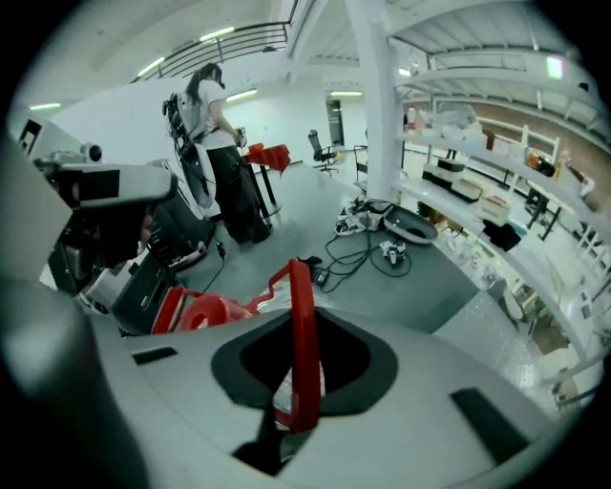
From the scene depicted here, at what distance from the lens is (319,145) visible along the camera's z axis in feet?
11.120

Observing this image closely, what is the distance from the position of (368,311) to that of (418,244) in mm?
683

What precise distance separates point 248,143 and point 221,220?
9.834 feet

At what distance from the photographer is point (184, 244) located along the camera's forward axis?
3.834 feet

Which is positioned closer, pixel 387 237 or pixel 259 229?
pixel 387 237

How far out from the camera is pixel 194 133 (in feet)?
2.089

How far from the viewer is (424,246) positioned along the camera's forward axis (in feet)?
3.008

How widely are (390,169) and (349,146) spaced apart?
614.6cm

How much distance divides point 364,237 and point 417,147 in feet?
25.700

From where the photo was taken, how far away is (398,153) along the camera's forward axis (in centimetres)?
103.1

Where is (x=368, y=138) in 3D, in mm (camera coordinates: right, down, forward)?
(557, -924, 1101)

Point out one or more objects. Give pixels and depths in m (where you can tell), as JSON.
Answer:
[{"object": "cap", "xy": [206, 310]}, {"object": "person", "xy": [215, 143], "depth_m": 0.746}, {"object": "upright red handle bar", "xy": [302, 325]}]

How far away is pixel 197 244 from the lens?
1289 millimetres

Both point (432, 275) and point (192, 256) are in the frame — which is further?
point (192, 256)

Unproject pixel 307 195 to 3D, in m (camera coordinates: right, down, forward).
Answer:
(-0.002, -0.643, 2.064)

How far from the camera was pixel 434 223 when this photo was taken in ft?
3.711

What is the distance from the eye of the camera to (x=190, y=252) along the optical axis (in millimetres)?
1227

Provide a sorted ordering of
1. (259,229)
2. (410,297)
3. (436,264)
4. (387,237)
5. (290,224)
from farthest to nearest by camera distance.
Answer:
1. (290,224)
2. (259,229)
3. (387,237)
4. (436,264)
5. (410,297)
